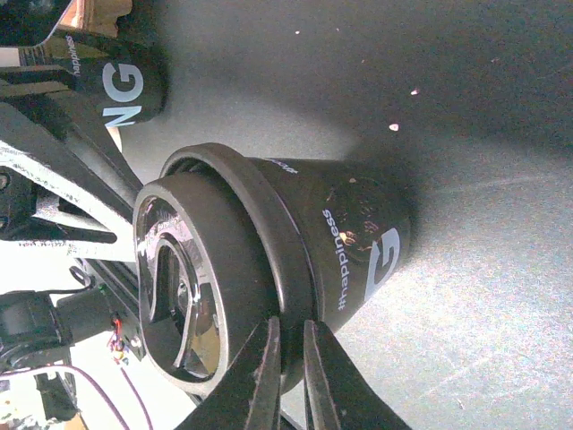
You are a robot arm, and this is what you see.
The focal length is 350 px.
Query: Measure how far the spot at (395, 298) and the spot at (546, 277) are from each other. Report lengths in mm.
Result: about 68 millimetres
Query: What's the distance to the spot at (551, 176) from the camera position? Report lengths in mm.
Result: about 128 millimetres
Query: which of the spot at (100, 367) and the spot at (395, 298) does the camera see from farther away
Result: the spot at (100, 367)
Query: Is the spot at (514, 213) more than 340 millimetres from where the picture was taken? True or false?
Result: false
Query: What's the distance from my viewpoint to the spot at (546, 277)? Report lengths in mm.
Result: about 135 millimetres
